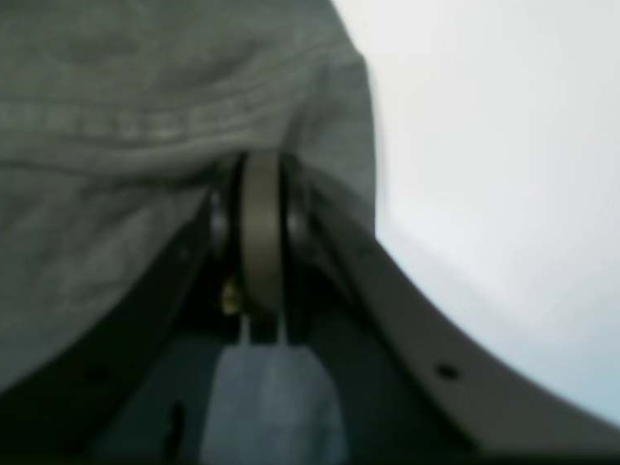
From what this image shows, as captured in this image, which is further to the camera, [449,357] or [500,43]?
[500,43]

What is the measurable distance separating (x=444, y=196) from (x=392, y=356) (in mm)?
77

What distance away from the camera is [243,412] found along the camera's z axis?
0.412ft

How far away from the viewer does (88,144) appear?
0.344ft

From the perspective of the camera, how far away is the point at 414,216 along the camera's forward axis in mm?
130

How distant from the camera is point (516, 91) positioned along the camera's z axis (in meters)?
0.125

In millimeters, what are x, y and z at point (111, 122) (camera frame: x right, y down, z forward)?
(-49, -27, 106)

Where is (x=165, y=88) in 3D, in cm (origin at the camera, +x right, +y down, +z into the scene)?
(-3.6, -3.5, 10.7)

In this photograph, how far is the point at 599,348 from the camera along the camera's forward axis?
16.2 cm

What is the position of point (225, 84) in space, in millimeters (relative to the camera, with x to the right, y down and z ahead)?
(-21, -36, 107)

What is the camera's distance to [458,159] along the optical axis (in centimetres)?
12.7

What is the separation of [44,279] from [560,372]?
0.164 m

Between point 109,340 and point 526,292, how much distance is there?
128 mm

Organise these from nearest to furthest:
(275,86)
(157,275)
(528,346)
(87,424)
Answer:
(87,424), (157,275), (275,86), (528,346)

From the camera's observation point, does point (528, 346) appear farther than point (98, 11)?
Yes

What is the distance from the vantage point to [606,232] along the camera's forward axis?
146 mm

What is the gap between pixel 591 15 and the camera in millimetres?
123

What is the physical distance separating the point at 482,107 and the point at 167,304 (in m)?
0.098

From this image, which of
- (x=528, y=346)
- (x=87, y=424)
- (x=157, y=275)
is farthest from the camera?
(x=528, y=346)

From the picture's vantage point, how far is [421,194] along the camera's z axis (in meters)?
0.128

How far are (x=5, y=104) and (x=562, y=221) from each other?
156mm

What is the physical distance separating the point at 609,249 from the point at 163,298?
0.459 ft

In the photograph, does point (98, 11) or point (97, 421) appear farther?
point (98, 11)
